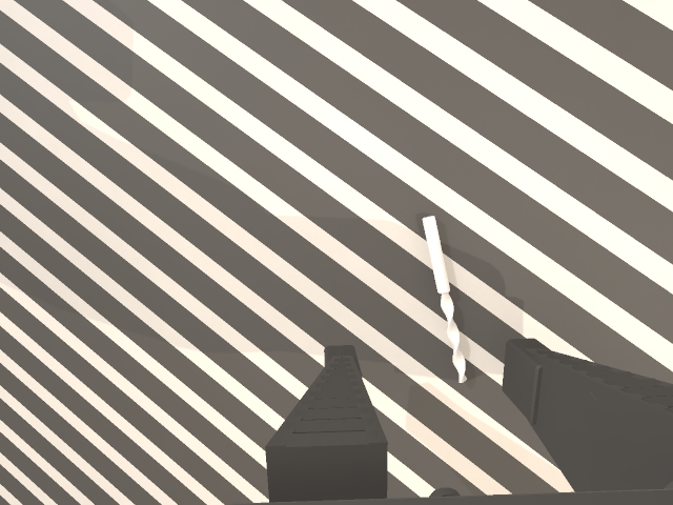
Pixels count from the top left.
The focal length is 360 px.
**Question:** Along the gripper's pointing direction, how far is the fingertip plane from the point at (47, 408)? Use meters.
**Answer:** 0.051 m.

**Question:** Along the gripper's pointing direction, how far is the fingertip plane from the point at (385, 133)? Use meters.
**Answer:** 0.022 m.

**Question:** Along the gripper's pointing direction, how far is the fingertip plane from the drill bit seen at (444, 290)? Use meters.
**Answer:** 0.010 m.

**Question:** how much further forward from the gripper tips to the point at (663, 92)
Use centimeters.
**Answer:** 0.5 cm.

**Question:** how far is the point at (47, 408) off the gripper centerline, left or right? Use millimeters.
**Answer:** 161 mm to the left.

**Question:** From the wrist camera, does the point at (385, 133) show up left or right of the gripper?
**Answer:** Left.

